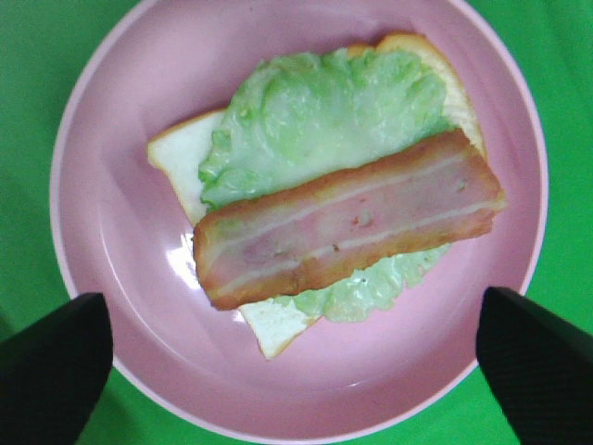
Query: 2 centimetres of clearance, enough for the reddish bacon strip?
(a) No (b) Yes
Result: (a)
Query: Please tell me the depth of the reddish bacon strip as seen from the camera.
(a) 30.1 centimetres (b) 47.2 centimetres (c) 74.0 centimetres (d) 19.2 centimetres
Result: (d)
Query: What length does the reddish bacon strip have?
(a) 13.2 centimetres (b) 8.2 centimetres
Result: (a)
